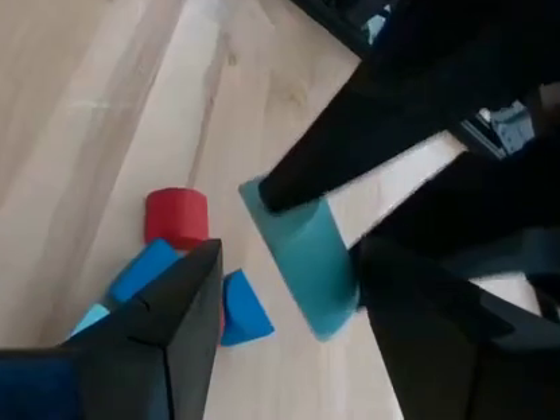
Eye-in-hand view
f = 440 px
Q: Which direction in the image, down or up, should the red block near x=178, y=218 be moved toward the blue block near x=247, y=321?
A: down
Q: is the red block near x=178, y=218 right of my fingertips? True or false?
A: false
